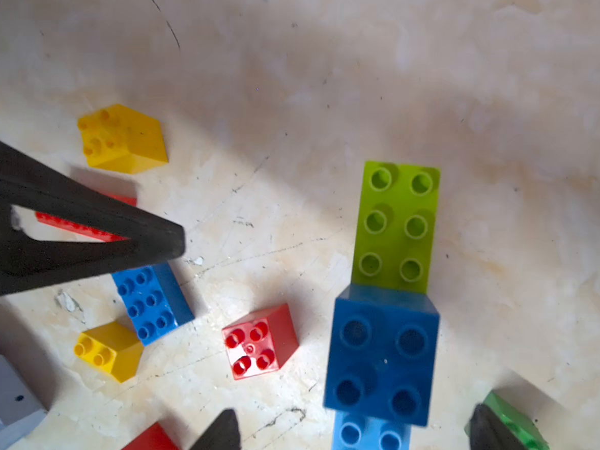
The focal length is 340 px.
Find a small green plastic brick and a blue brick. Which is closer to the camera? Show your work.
Small green plastic brick: at (400, 189), depth ≈ 13.9 cm
Blue brick: at (386, 323), depth ≈ 10.3 cm
Comparison: 10.3 < 13.9
Closer: blue brick
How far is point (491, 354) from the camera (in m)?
0.227
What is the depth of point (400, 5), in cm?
23.0
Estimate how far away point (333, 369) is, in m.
0.104
